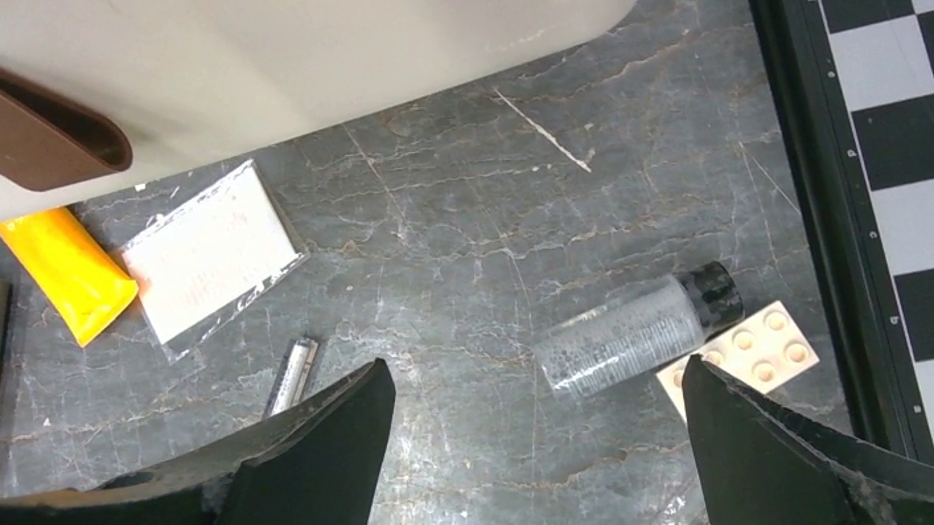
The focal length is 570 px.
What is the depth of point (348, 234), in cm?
30.2
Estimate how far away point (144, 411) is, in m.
0.306
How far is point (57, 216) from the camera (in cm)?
31.0
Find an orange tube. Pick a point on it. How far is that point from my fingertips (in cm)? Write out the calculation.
Where the fingertips would meet: pixel (536, 373), depth ≈ 15.0 cm
Orange tube: pixel (89, 287), depth ≈ 30.4 cm
Ahead = object depth − fingertip depth = 30.4 − 15.0 = 15.4 cm
Right of the fingertips ≈ -24.2 cm
Down from the fingertips ≈ -2.8 cm
Distance = √(ahead² + right² + down²) = √(15.4² + (-24.2)² + (-2.8)²) = 28.8 cm
